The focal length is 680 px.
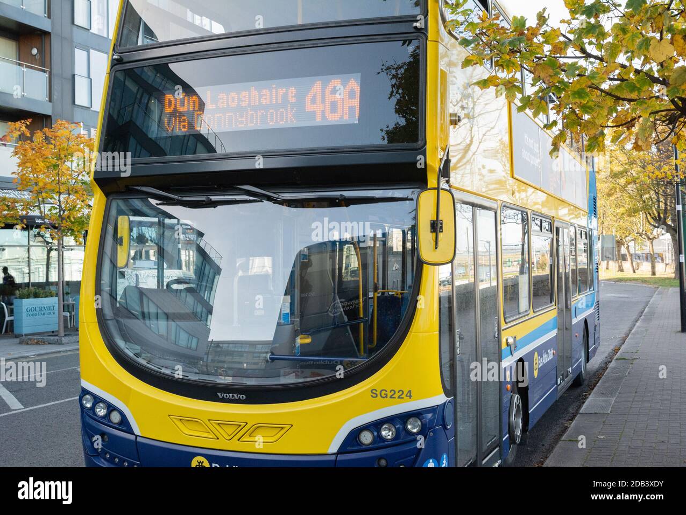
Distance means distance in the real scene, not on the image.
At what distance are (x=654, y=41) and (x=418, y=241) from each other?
2650 mm

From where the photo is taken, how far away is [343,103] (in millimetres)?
4246

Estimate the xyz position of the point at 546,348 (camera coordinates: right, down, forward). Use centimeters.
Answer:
(232, 104, 775)

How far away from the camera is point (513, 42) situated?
17.6 feet

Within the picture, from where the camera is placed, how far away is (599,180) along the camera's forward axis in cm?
4678

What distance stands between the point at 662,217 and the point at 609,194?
7889mm

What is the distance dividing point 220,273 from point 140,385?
34.7 inches

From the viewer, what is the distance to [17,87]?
2265 centimetres

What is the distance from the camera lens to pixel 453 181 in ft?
14.9

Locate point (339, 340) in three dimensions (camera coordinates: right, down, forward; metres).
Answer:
(-0.02, 0.50, 4.12)

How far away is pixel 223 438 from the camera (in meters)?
4.11

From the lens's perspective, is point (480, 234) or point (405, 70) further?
point (480, 234)

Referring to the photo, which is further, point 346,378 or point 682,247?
point 682,247

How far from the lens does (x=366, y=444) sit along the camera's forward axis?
3948 millimetres

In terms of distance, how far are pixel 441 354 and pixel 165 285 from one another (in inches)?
72.0

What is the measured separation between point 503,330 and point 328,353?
224 cm

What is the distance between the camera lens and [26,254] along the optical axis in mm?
22759

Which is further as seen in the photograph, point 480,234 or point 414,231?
point 480,234

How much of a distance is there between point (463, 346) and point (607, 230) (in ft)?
197

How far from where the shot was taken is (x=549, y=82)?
18.7ft

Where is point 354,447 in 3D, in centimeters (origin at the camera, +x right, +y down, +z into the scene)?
(7, 110, 395)
